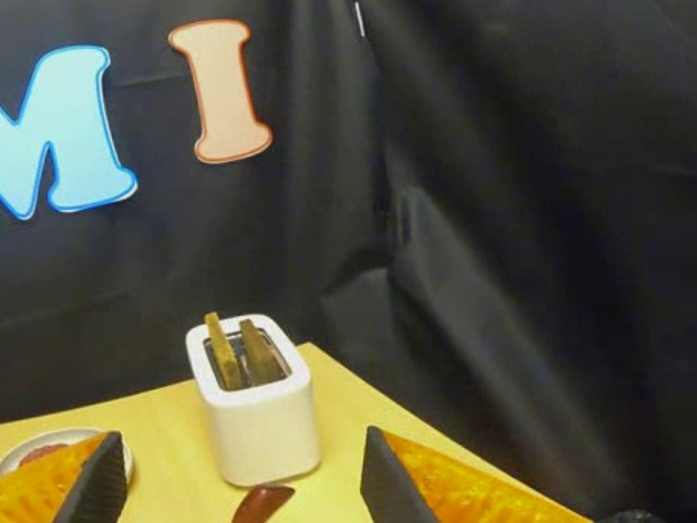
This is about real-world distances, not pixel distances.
[request] What's the as-the-crow-flies distance from point (613, 85) to point (72, 282)?
[reply] 0.980 m or so.
[request] Does point (204, 312) fall at a range of less than 2 m from the camera? Answer yes or no.
[reply] Yes.
[request] Tell me how far into the scene point (265, 362) sits, measured from the camera.
[reply] It's roughly 0.520 m from the lens.
[request] Guess how far point (441, 206) is from the lens.
[reply] 1.025 m or so.
[request] please estimate depth for point (582, 194)
[reply] I'd say 0.765 m.
[request] Let me know how far beyond point (72, 282) point (435, 59) sits along the viewing direction.
[reply] About 0.169 m further away.
[request] What's the camera depth reading for point (613, 85)?
[reply] Looks like 0.663 m.
